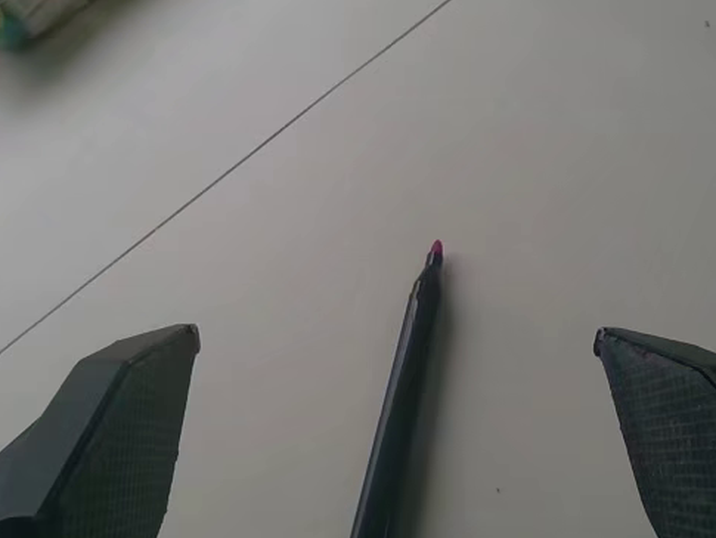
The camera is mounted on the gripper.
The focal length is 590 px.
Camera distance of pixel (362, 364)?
around 150 mm
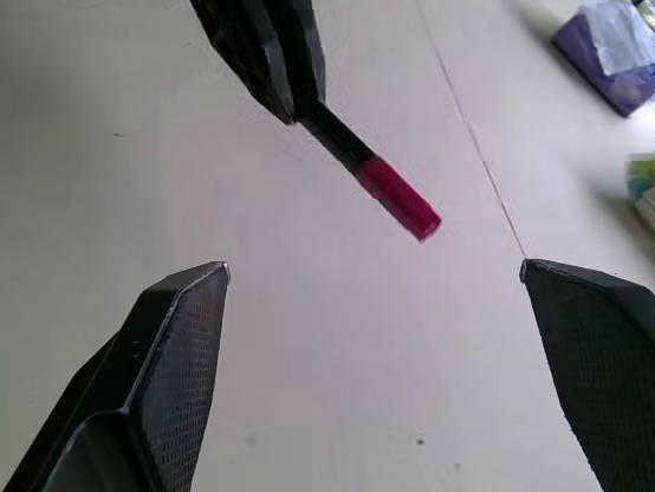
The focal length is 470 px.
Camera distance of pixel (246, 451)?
around 175 mm
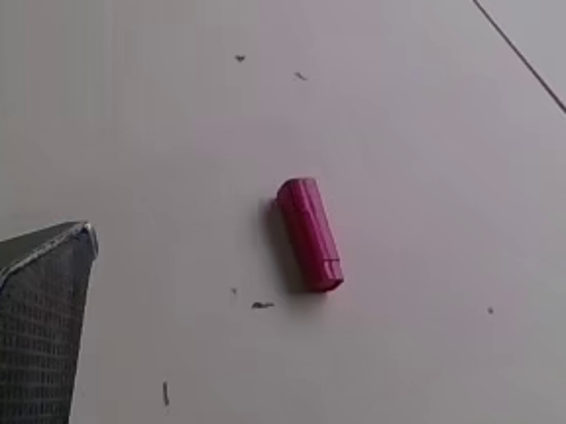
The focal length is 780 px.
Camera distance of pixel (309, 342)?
around 205 mm
